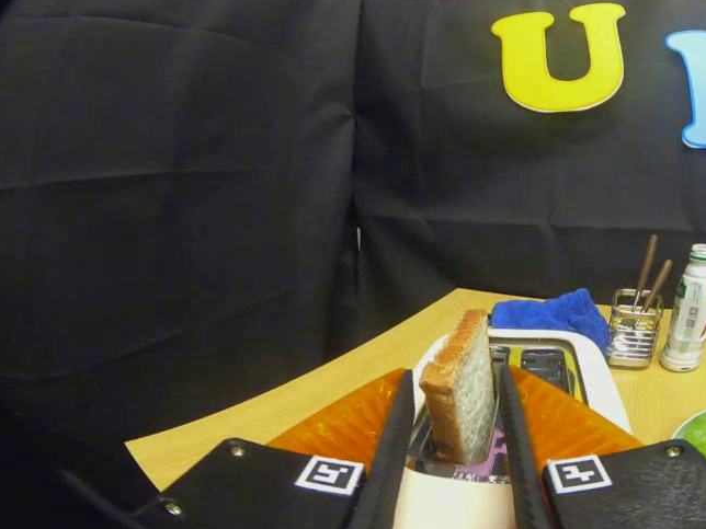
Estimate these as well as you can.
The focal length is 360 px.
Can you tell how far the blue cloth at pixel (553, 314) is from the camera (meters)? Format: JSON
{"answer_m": 0.464}
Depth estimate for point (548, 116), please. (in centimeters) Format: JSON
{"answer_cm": 59.6}
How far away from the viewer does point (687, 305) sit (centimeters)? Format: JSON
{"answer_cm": 29.5}
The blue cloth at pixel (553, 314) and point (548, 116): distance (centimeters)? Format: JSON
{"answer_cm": 47.3}
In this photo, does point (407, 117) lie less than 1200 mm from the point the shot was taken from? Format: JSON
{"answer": true}
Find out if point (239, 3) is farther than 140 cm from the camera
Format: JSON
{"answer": false}
